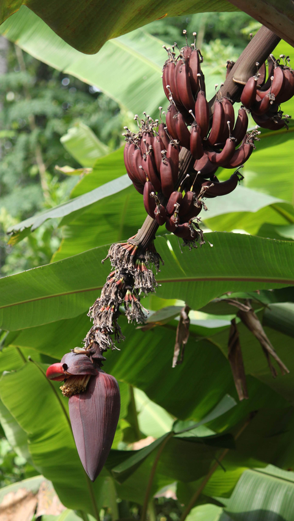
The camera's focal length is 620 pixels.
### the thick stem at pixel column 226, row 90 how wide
Around 0.05 m

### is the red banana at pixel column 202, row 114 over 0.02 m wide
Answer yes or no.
Yes

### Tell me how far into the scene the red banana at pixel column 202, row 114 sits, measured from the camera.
Around 1.37 m

